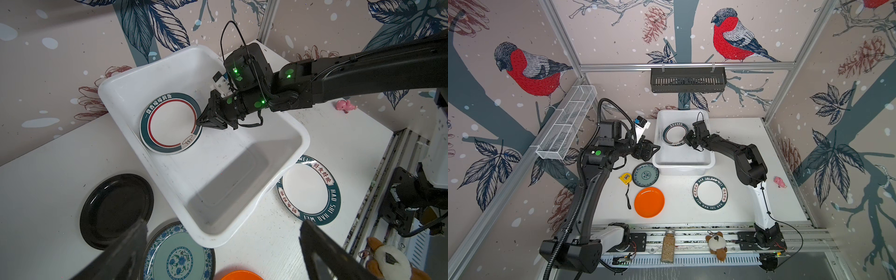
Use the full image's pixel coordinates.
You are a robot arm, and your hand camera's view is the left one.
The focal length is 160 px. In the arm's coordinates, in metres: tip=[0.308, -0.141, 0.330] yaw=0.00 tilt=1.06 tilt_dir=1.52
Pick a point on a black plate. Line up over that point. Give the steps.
Black plate: at (116, 209)
Where the gripper would land: (211, 241)
Offset right in the picture ≈ -0.220 m
Offset up in the picture ≈ 0.067 m
Picture right, in the arm's axes = (cos(yaw), sin(yaw)) = (cos(0.00), sin(0.00)) = (1.000, 0.000)
Picture up, in the arm's axes = (-sin(yaw), cos(yaw)) = (0.000, 1.000)
Move = offset right * picture right + offset up * picture up = -0.220 * (1.000, 0.000) + 0.067 * (0.000, 1.000) = (-0.220, 0.067) m
Target = tip + move = (0.308, -0.141) + (-0.220, 0.067) = (0.088, -0.074) m
Distance to move = sqrt((-0.220)^2 + 0.067^2) = 0.230 m
Already lined up (within 0.02 m)? 0.230 >= 0.02, so no
